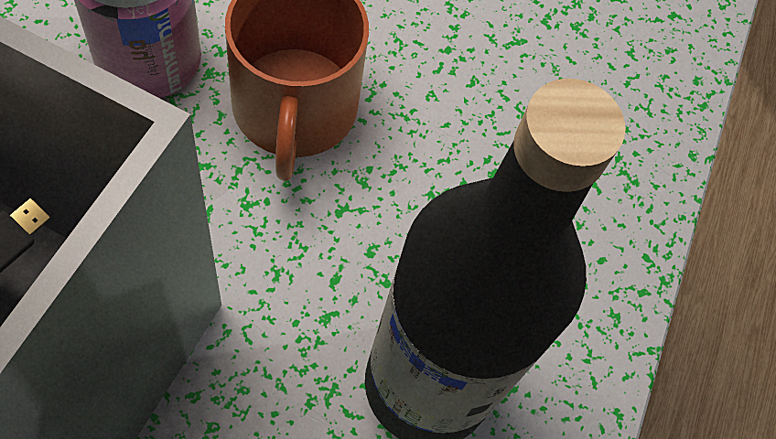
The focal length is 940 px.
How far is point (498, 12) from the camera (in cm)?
66.9
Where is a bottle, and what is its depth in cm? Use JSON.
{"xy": [491, 272], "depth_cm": 34.0}
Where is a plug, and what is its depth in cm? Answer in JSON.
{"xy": [19, 230], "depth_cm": 40.4}
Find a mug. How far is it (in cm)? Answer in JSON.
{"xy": [296, 56], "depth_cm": 63.1}
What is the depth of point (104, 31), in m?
0.541
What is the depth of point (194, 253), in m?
0.453
